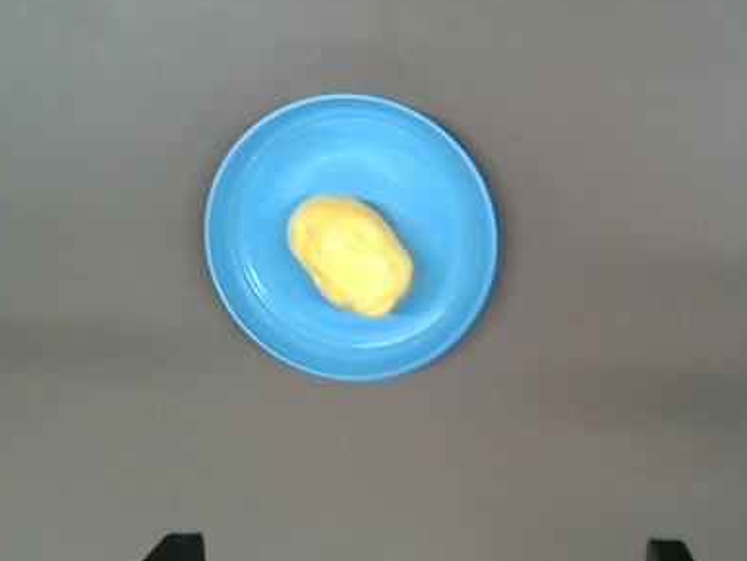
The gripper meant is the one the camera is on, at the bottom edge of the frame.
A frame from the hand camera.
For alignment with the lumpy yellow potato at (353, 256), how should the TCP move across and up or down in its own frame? Left by 68 mm, then up by 40 mm.
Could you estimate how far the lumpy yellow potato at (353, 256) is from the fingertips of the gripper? 332 mm.
